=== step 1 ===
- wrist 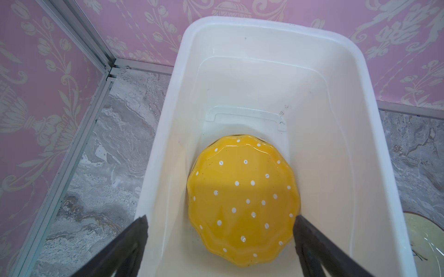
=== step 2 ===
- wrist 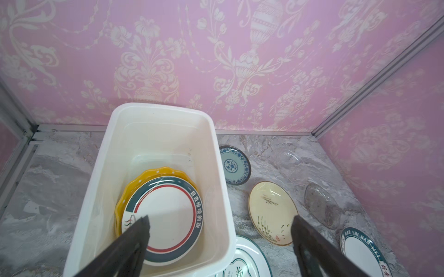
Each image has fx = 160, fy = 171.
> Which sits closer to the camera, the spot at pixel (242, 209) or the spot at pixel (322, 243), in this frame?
spot at pixel (322, 243)
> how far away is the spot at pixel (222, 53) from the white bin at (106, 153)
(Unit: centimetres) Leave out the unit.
35.8
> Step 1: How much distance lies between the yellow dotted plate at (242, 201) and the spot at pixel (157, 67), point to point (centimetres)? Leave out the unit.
37.3
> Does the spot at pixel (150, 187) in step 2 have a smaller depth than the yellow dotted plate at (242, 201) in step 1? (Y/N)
N
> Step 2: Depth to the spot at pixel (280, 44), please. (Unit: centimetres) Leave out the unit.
45.5
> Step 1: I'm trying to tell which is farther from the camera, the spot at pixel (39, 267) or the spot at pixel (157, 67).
spot at pixel (157, 67)
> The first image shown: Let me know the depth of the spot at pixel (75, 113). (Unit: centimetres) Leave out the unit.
37.4
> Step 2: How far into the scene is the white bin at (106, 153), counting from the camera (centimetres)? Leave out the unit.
28.6
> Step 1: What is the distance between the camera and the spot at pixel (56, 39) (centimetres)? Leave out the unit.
31.0
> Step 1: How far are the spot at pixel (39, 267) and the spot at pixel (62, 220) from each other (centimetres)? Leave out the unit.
6.8
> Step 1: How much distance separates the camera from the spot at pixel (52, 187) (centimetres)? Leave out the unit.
32.8
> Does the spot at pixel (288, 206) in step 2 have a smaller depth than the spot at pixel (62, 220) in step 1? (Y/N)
N
